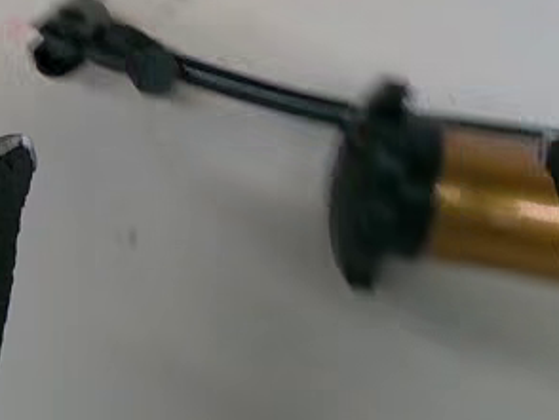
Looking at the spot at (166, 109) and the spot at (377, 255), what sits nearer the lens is the spot at (377, 255).
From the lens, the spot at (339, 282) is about 177 mm away.
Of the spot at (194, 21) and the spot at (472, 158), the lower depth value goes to the spot at (472, 158).
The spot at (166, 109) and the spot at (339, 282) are 75 mm apart.
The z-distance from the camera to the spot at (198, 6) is 241 mm.
